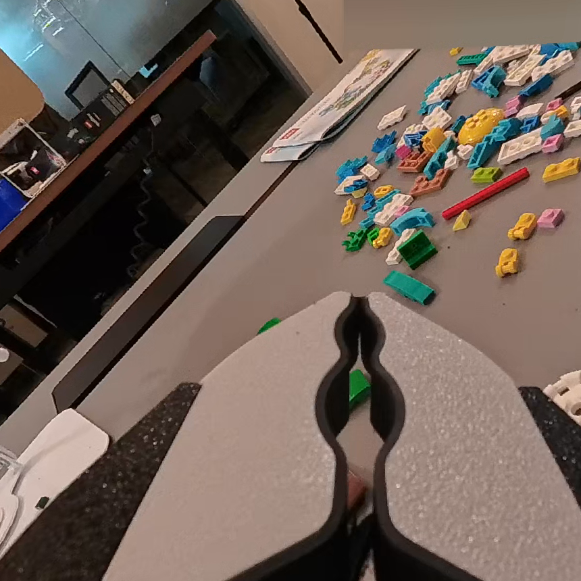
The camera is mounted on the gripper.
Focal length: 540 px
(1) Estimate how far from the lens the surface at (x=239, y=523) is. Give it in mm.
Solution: 70 millimetres
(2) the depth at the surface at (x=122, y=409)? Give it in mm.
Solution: 419 millimetres
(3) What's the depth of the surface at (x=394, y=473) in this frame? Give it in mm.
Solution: 75 millimetres
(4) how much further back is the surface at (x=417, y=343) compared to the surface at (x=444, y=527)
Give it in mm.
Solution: 37 millimetres
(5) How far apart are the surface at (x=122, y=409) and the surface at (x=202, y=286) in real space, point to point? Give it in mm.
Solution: 131 millimetres
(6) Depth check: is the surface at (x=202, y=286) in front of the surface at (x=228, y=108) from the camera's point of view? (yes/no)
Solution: yes
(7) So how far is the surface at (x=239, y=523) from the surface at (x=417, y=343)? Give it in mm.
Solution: 51 millimetres
